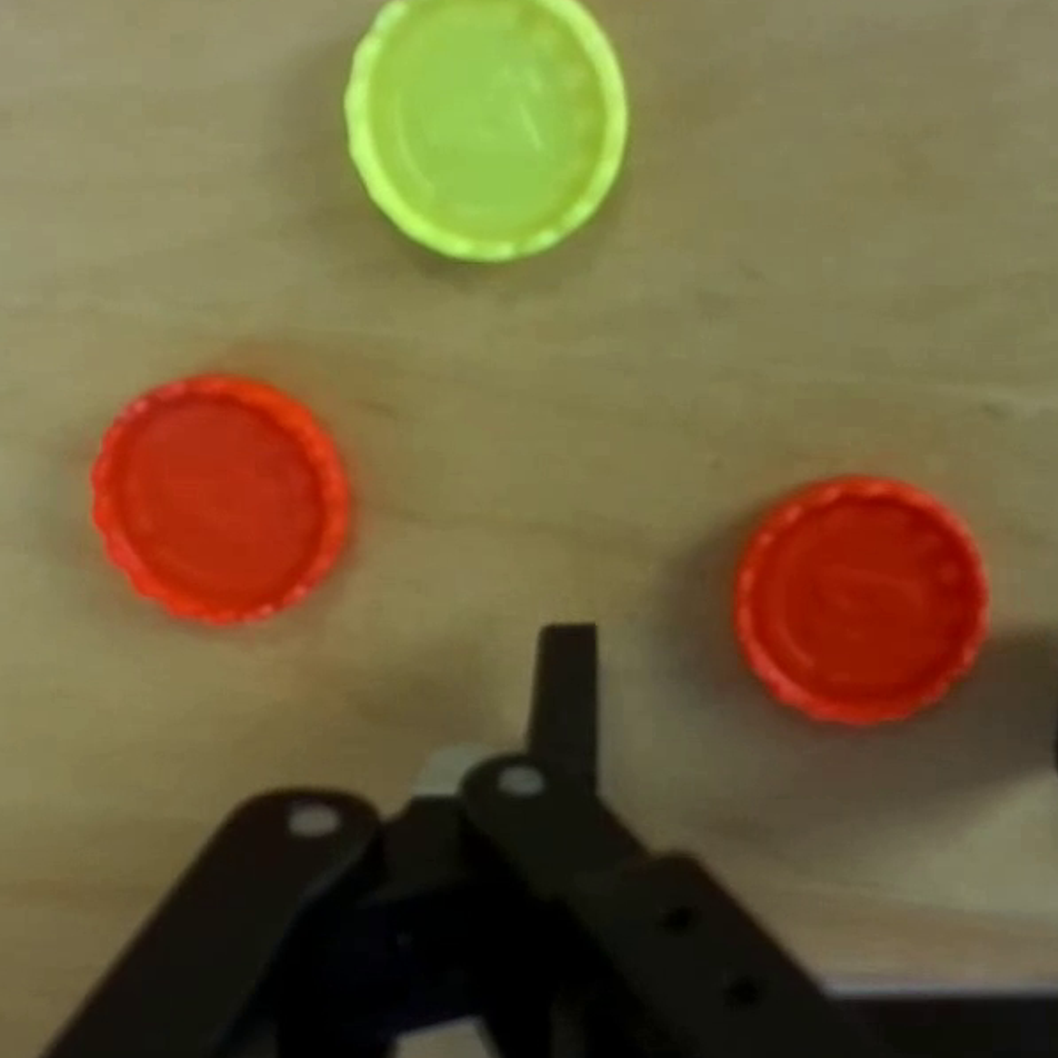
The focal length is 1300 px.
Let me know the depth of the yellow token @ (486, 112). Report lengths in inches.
6.0 in or so.
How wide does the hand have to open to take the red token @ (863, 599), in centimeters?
I'd put it at 3.2 cm.
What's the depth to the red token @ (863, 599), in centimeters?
That's 16.6 cm.
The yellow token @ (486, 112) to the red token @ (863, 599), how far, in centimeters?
7.6 cm or so.
